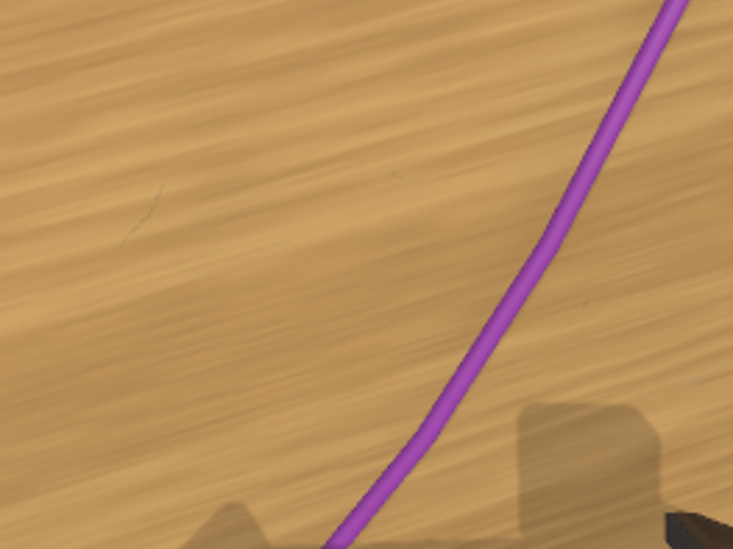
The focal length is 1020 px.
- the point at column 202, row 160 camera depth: 27 centimetres.
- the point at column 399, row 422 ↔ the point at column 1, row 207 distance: 13 centimetres.
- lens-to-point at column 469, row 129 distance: 28 centimetres.
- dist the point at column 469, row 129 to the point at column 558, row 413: 9 centimetres.
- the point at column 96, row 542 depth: 29 centimetres.
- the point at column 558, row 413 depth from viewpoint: 31 centimetres.
